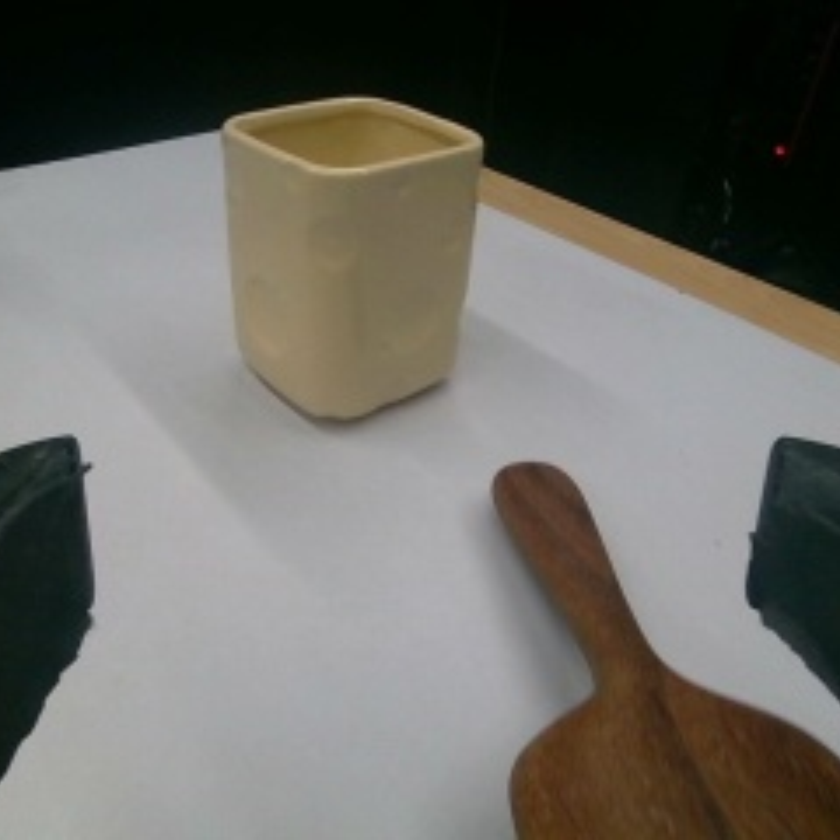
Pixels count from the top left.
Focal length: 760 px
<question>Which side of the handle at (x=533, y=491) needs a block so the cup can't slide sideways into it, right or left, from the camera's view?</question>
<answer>left</answer>
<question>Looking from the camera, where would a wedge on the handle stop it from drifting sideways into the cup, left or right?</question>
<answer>left</answer>
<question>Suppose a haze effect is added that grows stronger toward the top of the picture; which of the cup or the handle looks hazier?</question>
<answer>the cup</answer>
